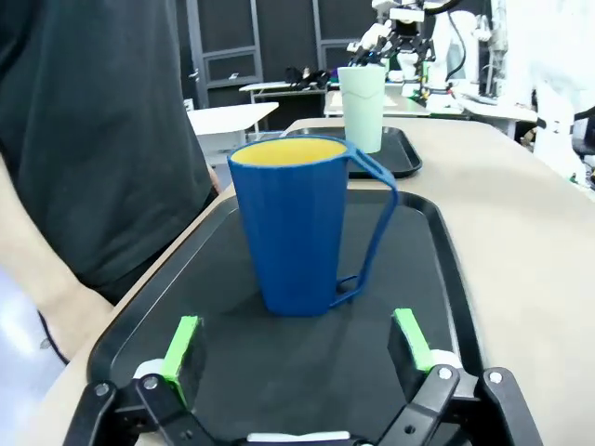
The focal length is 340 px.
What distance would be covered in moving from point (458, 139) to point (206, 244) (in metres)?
0.63

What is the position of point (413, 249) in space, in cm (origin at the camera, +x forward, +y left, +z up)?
(30.2, -10.9, -1.9)

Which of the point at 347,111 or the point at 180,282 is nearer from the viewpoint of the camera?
the point at 180,282

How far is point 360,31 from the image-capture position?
13.488 feet

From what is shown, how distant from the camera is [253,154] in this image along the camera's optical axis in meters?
0.23

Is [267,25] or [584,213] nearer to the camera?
[584,213]

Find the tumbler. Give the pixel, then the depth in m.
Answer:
(362, 107), 0.563 m

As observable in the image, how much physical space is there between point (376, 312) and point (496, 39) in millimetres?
5184

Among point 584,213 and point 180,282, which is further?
point 584,213

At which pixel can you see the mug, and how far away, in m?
(298, 223), 0.195 m

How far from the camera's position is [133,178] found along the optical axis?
36.0cm

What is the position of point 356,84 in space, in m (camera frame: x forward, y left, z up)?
(0.543, -0.104, 0.252)

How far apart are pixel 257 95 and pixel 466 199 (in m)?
4.38

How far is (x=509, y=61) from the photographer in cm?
362.1

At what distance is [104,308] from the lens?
0.34m

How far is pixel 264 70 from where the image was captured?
4.51 metres

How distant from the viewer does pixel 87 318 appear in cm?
31.5

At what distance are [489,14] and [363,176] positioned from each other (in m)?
5.03

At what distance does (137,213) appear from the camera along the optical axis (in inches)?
14.78
